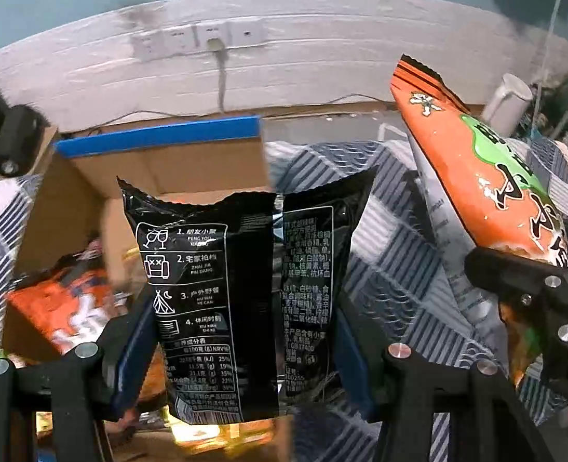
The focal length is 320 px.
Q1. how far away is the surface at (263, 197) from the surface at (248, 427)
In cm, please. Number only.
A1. 21.8

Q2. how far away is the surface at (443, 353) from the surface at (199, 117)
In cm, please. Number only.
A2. 90.1

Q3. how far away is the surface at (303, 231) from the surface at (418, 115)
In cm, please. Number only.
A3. 8.5

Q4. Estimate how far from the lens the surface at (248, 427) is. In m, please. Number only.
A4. 0.227

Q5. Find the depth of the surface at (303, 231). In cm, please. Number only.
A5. 10.0

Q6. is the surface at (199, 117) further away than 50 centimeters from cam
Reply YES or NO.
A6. YES.

